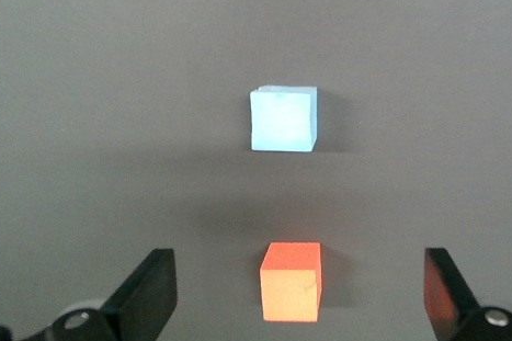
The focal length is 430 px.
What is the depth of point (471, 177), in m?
0.474
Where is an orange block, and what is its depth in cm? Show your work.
Location: (291, 268)
Edge pixels: (290, 242), (290, 321)
Apparent size = 321 − 242 = 79 px
True size ≈ 8.4 cm
Distance from the camera = focal length × true size ÷ apparent size = 430 × 8.4 ÷ 79 = 45.7 cm
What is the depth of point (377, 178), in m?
0.483
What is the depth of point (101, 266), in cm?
53.3
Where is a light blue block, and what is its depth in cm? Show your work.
Location: (284, 111)
Edge pixels: (251, 118), (316, 118)
Apparent size = 316 − 251 = 65 px
True size ≈ 6.4 cm
Distance from the camera = focal length × true size ÷ apparent size = 430 × 6.4 ÷ 65 = 42.3 cm
